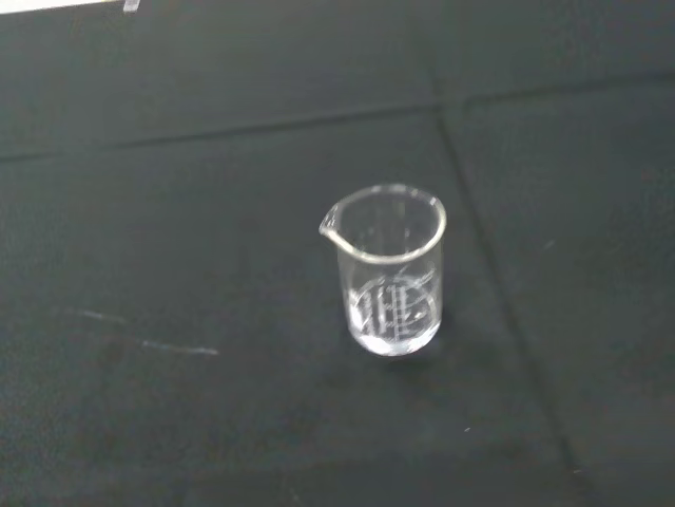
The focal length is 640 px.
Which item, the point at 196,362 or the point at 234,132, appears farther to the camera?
the point at 234,132

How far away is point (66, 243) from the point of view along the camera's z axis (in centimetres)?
54.0

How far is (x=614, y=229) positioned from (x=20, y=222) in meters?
0.49

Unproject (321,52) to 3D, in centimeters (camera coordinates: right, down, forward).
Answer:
(-2.1, -22.3, 71.3)

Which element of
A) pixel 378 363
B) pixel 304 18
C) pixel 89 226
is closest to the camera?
pixel 378 363

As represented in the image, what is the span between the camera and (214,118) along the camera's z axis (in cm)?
64.5

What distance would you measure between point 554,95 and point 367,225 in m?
0.31

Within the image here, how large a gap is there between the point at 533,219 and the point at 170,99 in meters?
0.39

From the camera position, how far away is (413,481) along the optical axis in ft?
1.22

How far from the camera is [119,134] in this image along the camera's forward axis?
0.64m

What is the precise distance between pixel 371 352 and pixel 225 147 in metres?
0.28

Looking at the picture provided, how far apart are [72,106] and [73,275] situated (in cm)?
25.4

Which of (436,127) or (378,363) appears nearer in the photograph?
(378,363)

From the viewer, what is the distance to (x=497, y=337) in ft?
1.42

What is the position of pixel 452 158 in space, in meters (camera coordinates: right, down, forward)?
(0.099, -0.084, 0.566)

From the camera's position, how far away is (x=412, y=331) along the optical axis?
416 mm

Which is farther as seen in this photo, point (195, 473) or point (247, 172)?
point (247, 172)

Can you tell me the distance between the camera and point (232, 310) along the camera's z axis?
1.548ft

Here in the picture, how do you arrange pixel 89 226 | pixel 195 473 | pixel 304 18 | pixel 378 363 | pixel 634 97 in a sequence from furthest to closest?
pixel 304 18, pixel 634 97, pixel 89 226, pixel 378 363, pixel 195 473

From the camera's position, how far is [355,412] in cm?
40.4

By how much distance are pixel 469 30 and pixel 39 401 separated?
0.56m

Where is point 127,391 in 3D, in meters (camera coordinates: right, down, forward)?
(-0.142, 0.091, 0.433)

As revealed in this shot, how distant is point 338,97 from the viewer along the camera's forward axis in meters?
0.65
